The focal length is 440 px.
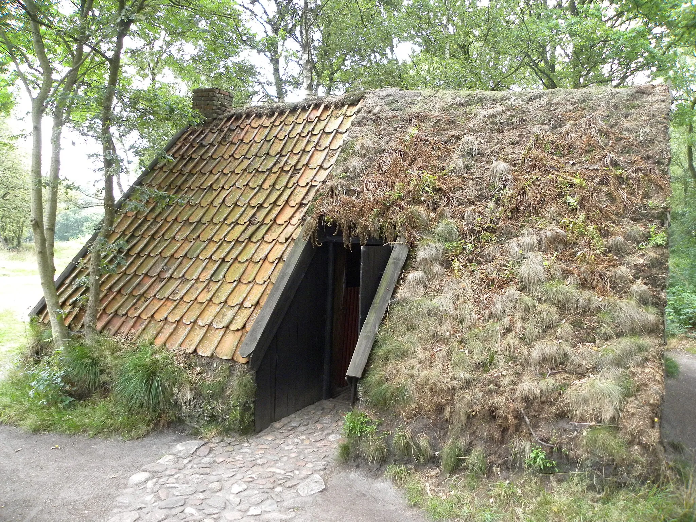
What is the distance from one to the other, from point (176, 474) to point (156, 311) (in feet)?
7.58

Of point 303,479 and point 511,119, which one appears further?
point 511,119

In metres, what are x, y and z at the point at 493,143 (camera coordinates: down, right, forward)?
(-1.66, 2.06, 6.24)

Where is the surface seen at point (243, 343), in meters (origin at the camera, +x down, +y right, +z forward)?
(0.92, -1.17, 4.99)

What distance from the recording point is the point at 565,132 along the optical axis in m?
5.95

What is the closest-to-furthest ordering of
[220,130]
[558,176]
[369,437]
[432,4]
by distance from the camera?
1. [369,437]
2. [558,176]
3. [220,130]
4. [432,4]

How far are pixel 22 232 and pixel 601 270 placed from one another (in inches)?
1403

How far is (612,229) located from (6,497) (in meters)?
6.63

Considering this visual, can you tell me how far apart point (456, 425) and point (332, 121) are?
5.10m

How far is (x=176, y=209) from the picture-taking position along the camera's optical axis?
288 inches

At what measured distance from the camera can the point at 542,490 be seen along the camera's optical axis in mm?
3418

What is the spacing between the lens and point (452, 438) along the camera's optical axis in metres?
3.95

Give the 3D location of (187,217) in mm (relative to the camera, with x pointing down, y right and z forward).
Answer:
(-693, -2553, 7023)

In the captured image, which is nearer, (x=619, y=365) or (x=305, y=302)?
(x=619, y=365)

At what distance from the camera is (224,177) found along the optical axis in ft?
23.8

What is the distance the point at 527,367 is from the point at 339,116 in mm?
4995

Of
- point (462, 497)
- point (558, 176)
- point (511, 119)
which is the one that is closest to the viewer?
point (462, 497)

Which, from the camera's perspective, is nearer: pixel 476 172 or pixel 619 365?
pixel 619 365

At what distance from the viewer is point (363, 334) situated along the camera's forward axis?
4.84 m

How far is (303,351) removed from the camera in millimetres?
6086

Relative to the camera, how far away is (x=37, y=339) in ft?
22.4

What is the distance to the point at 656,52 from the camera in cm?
1234

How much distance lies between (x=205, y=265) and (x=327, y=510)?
11.8 feet
